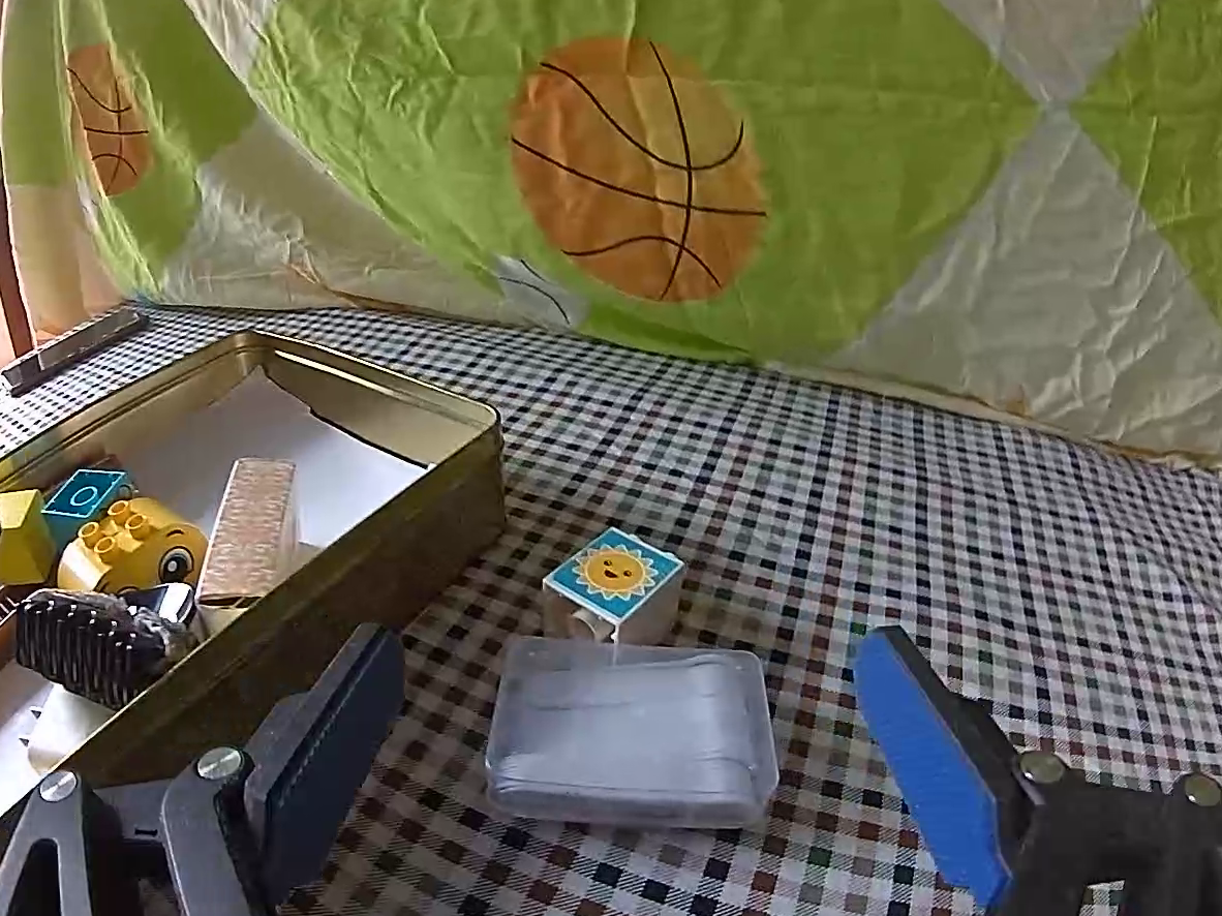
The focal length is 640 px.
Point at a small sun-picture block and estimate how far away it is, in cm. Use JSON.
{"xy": [617, 587], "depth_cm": 20.0}
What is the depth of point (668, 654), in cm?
18.6
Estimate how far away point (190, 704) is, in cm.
13.0
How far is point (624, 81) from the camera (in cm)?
31.3
